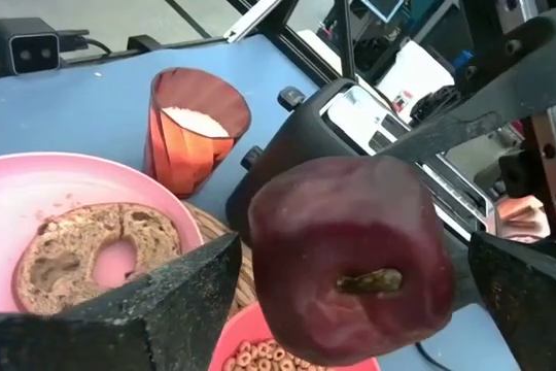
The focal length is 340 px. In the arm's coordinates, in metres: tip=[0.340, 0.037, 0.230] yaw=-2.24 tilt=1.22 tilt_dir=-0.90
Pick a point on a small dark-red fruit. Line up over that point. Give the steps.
Small dark-red fruit: at (346, 259)
Spot straight below the gripper: (354, 244)
Error right in the picture ~ -0.014 m
Error up in the picture ~ -0.018 m
Picture right, in the arm's axes = (cos(yaw), sin(yaw)) = (cos(-2.24), sin(-2.24)) = (-0.620, -0.784)
Picture up, in the arm's axes = (-sin(yaw), cos(yaw)) = (0.784, -0.620)
Move = error right * picture right + error up * picture up = -0.014 * (-0.620, -0.784) + (-0.018) * (0.784, -0.620) = (-0.005, 0.022) m
Goal = tip + move = (0.340, 0.037) + (-0.005, 0.022) = (0.335, 0.059) m
Distance to move = sqrt((-0.005)**2 + 0.022**2) = 0.023 m
Lined up already (within 0.02 m)? 0.023 >= 0.02, so no
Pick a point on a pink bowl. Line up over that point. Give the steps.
Pink bowl: at (253, 344)
Spot straight below the gripper: (354, 244)
Error right in the picture ~ 0.047 m, ignoring height (the point only appears left of the landing spot because of the viewpoint)
Error up in the picture ~ 0.040 m, ignoring height (the point only appears below the landing spot because of the viewpoint)
Picture right, in the arm's axes = (cos(yaw), sin(yaw)) = (cos(-2.24), sin(-2.24)) = (-0.620, -0.784)
Picture up, in the arm's axes = (-sin(yaw), cos(yaw)) = (0.784, -0.620)
Move = error right * picture right + error up * picture up = 0.047 * (-0.620, -0.784) + 0.040 * (0.784, -0.620) = (0.002, -0.062) m
Goal = tip + move = (0.340, 0.037) + (0.002, -0.062) = (0.342, -0.025) m
Distance to move = sqrt(0.002**2 + (-0.062)**2) = 0.062 m
Lined up already (within 0.02 m)? 0.062 >= 0.02, so no
